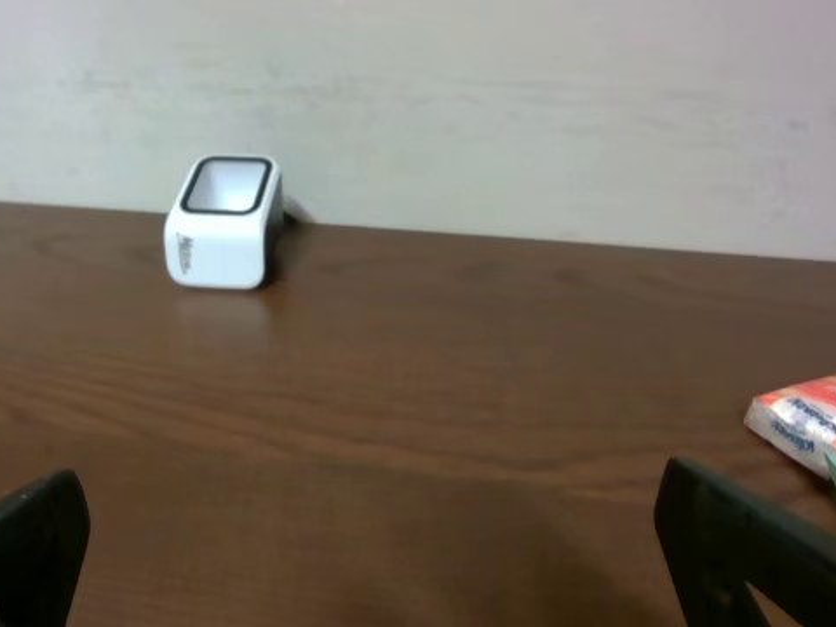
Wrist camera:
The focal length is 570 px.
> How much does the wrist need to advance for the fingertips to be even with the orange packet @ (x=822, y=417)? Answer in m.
Roughly 0.212m.
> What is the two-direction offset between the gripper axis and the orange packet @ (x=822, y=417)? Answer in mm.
277mm right, then 128mm down.
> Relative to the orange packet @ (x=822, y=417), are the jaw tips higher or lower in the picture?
Lower.
